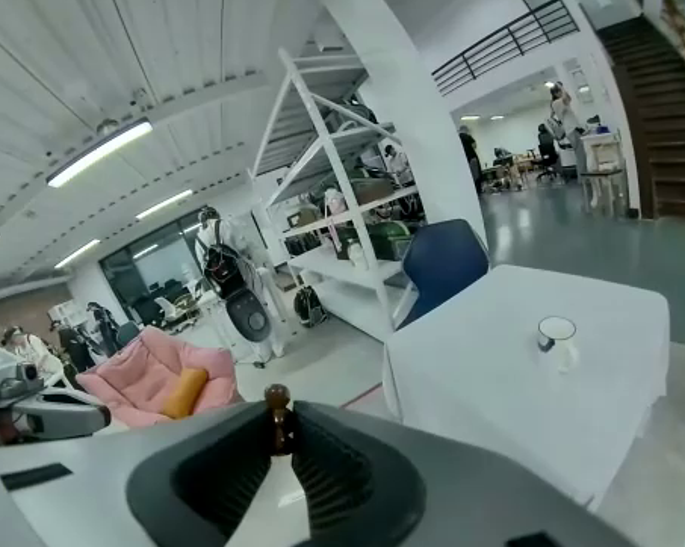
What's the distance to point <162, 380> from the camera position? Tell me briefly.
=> About 1.04 m.
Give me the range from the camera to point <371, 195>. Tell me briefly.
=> Roughly 1.41 m from the viewpoint.
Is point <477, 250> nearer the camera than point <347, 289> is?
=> Yes.
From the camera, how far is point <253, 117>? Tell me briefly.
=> It's 3.17 m away.
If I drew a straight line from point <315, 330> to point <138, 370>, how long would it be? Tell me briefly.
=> Estimated: 1.72 m.
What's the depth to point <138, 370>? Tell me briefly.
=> Roughly 0.98 m.
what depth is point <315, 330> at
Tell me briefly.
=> The camera is 2.40 m from point <315, 330>.
